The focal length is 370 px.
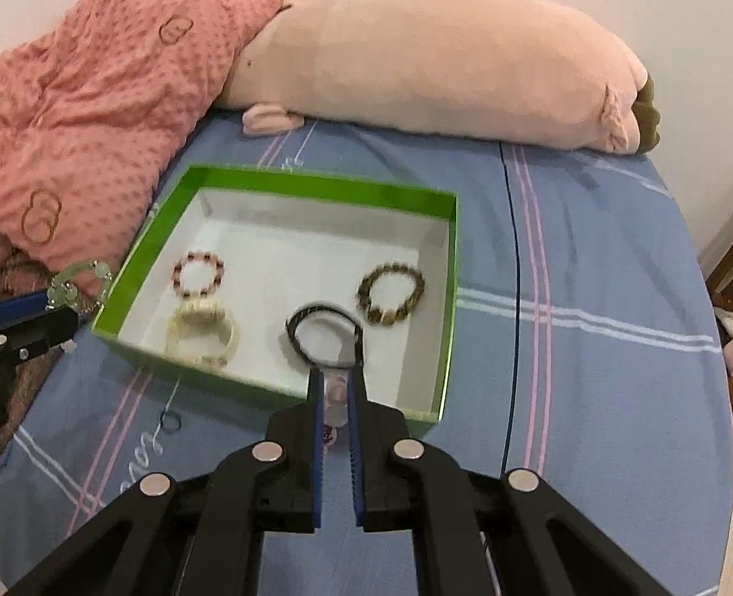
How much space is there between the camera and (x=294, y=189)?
1.164 feet

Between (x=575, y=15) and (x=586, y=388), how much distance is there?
0.52m

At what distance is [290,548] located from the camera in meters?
0.23

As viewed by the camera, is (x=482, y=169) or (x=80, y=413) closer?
(x=80, y=413)

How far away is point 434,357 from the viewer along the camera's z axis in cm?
29.8

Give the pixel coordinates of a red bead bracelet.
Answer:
[200, 272]

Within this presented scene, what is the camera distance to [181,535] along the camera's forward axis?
60 mm

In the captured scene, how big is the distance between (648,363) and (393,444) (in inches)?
15.15

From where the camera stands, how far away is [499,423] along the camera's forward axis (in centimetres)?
29.1

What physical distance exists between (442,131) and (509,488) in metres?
0.50

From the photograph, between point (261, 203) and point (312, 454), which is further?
point (261, 203)

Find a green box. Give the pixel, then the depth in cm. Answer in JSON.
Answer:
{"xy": [326, 181], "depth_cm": 34.0}

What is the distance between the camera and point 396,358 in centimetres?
32.0

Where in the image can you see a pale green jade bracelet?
(79,281)

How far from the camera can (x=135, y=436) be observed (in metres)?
0.27

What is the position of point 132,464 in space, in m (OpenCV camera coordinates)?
(-0.202, 0.150, 0.254)

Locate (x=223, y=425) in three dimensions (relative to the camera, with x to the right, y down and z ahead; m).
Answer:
(-0.119, 0.109, 0.283)

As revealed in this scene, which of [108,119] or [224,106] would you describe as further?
[224,106]

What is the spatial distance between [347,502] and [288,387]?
0.356ft

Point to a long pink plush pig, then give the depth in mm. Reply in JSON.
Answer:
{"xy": [435, 67], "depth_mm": 399}

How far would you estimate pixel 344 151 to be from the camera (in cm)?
47.2

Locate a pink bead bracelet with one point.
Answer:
(338, 395)

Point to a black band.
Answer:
(323,335)
